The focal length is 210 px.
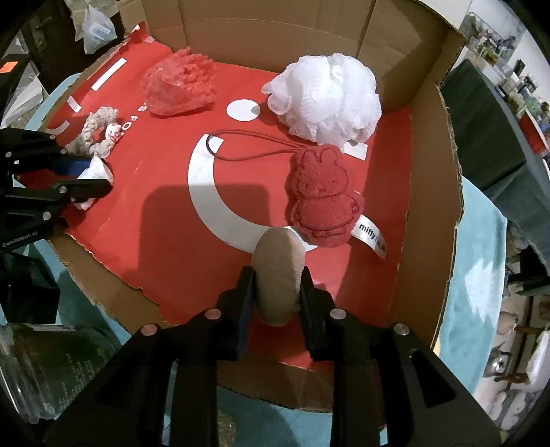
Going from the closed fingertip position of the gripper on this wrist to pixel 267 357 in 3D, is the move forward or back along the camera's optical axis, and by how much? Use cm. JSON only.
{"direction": "back", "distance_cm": 2.1}

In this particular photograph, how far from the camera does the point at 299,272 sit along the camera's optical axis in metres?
0.105

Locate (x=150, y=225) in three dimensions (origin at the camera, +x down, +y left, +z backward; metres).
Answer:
(0.004, 0.090, -0.136)

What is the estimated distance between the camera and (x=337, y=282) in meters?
0.132

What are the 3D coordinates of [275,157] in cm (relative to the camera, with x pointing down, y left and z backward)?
(-4.8, -0.2, -16.1)

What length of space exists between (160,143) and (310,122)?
12.8 cm

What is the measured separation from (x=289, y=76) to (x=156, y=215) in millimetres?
140

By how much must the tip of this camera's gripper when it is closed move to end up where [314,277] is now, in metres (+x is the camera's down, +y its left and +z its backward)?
(0.001, -0.025, -0.003)

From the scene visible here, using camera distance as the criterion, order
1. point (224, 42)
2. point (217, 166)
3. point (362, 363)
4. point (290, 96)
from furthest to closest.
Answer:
point (224, 42)
point (217, 166)
point (290, 96)
point (362, 363)

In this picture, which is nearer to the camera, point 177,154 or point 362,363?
point 362,363

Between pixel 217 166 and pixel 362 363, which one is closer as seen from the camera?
pixel 362 363

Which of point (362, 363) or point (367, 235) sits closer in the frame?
point (362, 363)

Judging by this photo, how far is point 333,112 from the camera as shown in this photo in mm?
128

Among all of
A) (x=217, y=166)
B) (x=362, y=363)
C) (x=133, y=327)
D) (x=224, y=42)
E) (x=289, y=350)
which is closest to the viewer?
(x=362, y=363)

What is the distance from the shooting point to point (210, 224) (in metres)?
0.140

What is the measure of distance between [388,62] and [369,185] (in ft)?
0.408

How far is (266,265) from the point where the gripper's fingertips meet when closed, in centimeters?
2.6

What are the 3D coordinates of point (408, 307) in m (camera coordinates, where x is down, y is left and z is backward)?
(0.044, -0.067, -0.083)

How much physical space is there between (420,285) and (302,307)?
0.194 ft

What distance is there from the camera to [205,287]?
0.125 m

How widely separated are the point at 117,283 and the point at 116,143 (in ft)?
0.475

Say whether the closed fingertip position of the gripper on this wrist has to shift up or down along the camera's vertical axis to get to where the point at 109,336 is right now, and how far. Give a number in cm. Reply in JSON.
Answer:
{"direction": "down", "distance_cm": 5.3}

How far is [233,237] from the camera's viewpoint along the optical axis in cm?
13.8

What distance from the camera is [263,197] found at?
149 millimetres

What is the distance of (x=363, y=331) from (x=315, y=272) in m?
0.069

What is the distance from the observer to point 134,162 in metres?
0.153

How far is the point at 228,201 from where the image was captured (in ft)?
0.478
